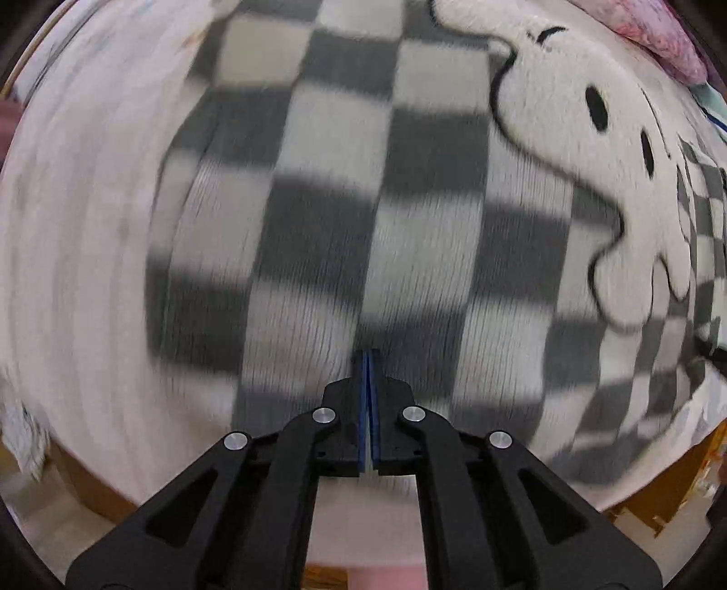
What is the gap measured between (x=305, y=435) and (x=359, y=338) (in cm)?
6.3

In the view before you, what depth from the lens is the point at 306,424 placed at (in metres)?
0.08

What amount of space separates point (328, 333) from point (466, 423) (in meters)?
0.09

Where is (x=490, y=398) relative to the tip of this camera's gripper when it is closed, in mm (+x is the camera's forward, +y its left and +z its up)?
(2, -69, -23)

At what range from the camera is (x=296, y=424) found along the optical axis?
76 millimetres

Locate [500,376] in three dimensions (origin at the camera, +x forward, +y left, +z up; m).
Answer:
(0.133, -0.074, -0.045)

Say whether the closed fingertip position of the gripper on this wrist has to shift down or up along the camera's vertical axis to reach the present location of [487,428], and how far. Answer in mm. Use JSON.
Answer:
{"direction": "down", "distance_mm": 41}

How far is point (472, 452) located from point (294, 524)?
2.18 inches

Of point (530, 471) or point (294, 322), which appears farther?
point (294, 322)

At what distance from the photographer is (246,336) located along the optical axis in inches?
5.02

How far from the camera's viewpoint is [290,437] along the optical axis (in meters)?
0.07

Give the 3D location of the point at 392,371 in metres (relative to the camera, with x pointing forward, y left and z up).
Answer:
(0.131, -0.014, -0.038)

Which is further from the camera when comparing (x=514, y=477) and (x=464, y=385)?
(x=464, y=385)

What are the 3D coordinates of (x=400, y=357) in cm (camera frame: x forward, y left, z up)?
(13.1, -1.7, -3.1)

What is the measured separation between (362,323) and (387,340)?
14 mm

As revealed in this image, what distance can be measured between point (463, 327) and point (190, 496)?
0.433ft

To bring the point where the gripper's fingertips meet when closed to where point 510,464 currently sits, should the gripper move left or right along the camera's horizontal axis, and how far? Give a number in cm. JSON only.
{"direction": "right", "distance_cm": 4.1}

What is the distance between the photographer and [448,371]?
13.2 cm

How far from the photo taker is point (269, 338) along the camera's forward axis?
0.419 feet

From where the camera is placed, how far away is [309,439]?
7.1cm

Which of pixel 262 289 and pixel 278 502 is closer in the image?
pixel 278 502

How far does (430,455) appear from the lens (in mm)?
64

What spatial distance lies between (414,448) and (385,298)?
72mm

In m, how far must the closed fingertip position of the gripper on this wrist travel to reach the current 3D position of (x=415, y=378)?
0.03

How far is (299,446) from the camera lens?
6.7 cm
